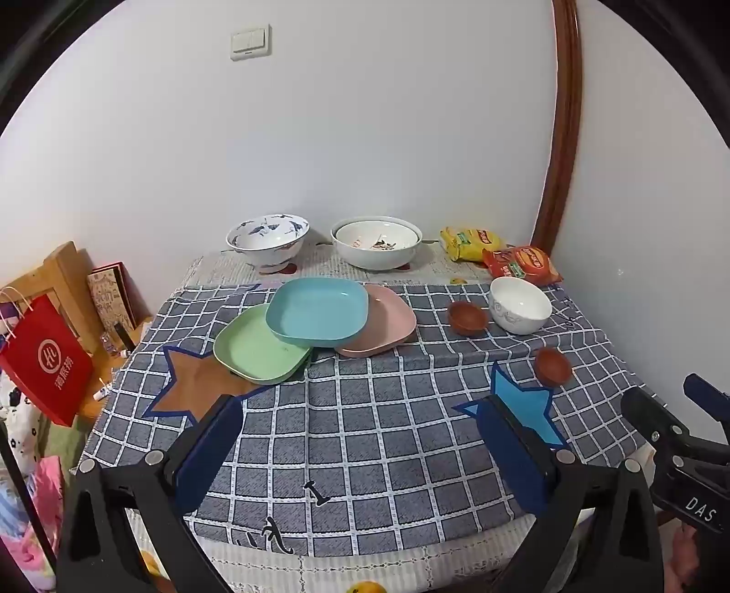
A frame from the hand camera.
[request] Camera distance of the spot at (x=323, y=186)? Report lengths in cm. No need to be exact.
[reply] 61 cm.
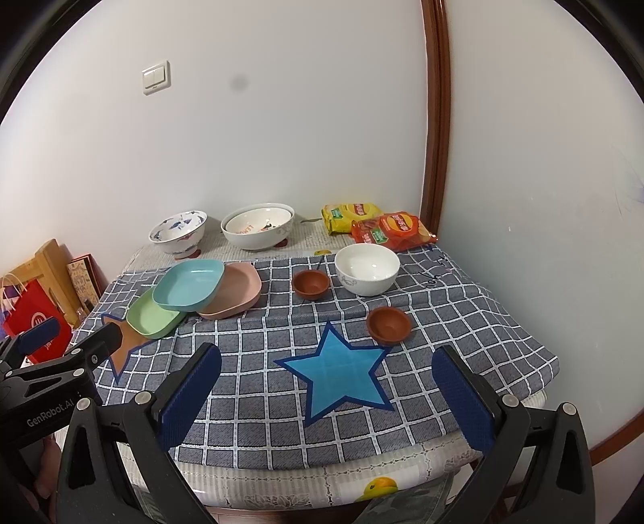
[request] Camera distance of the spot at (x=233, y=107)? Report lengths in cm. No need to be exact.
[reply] 53 cm.
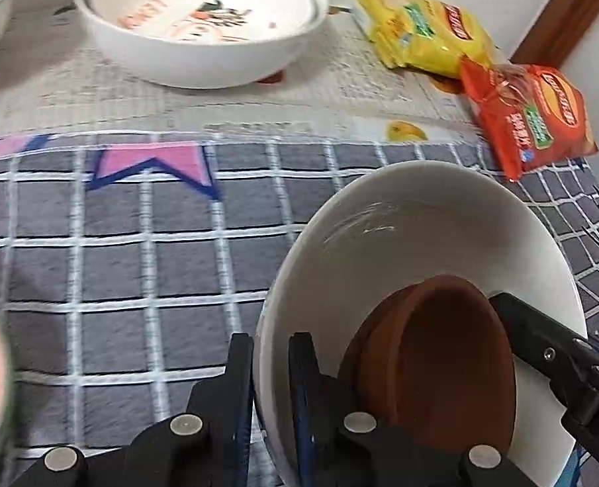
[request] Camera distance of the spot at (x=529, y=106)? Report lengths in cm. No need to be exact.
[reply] 32 cm.
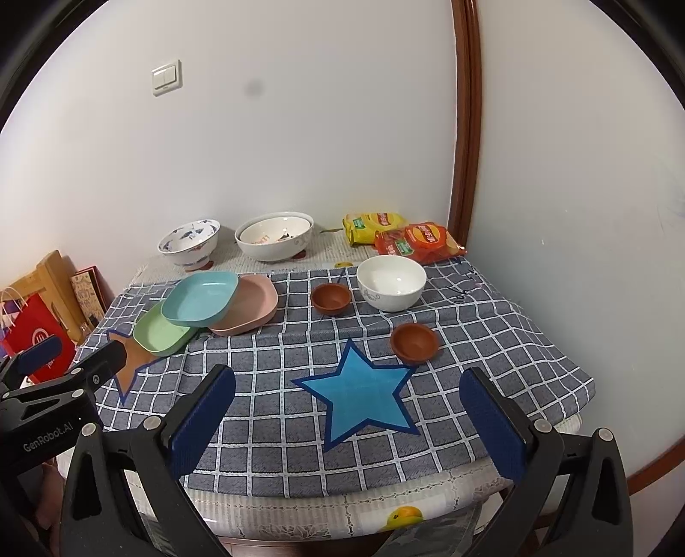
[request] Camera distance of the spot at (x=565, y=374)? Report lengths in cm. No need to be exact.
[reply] 32 cm.
